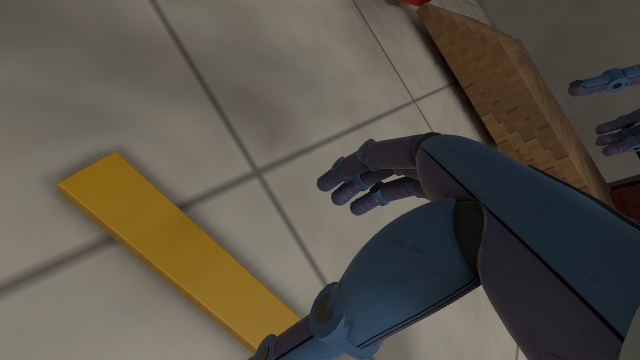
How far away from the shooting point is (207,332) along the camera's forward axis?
26.1 centimetres

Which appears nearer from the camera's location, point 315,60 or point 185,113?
point 185,113

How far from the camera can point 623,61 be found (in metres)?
2.641

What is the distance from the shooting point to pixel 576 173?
946mm

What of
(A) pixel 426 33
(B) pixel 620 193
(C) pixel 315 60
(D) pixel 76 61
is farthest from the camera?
(B) pixel 620 193

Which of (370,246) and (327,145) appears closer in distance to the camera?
(370,246)

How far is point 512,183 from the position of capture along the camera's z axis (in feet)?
0.254

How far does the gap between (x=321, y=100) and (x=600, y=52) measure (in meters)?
3.623

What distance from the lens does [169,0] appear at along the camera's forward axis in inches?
15.03

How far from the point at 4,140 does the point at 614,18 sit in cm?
403.0

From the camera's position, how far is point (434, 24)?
1.030 metres

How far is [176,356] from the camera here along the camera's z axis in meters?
0.239

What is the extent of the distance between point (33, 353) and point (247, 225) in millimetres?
187

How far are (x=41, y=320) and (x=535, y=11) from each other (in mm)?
4003

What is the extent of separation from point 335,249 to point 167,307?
217 mm

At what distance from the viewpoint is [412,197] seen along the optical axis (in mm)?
591

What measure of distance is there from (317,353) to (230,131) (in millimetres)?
310

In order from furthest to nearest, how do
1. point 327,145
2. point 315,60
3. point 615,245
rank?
point 315,60 > point 327,145 > point 615,245

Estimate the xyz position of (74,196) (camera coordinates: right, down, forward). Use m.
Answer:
(-0.192, 0.013, 0.221)

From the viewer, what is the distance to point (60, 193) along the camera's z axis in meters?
0.228

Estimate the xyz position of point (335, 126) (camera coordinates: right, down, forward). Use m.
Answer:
(0.028, -0.097, 0.514)

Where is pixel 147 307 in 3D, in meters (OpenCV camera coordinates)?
(-0.146, 0.108, 0.240)

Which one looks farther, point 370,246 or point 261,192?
point 261,192
